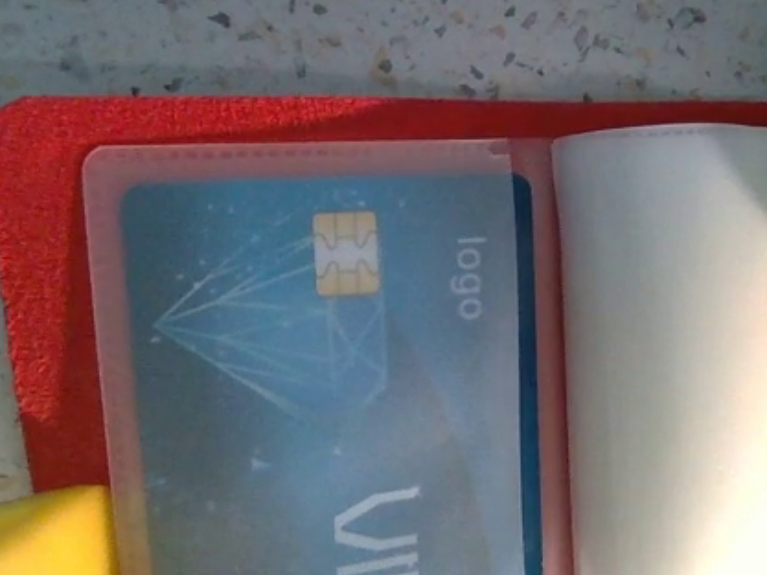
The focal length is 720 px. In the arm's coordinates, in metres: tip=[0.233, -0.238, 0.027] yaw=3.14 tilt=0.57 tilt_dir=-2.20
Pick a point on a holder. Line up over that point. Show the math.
Holder: at (24, 289)
Where the gripper would land: (443, 498)
Offset right in the image ~ -0.054 m
Offset up in the image ~ 0.031 m
Image right, in the arm's axes = (cos(yaw), sin(yaw)) = (cos(3.14), sin(3.14)) = (-1.000, 0.002)
Image up, in the arm's axes = (-sin(yaw), cos(yaw)) = (-0.002, -1.000)
Move = offset right * image right + offset up * image up = -0.054 * (-1.000, 0.002) + 0.031 * (-0.002, -1.000) = (0.054, -0.031) m
Target = tip + move = (0.233, -0.238) + (0.054, -0.031) = (0.287, -0.269) m
Length of the move = sqrt(0.054**2 + (-0.031)**2) = 0.062 m
Already lined up (within 0.02 m)? 0.062 >= 0.02, so no
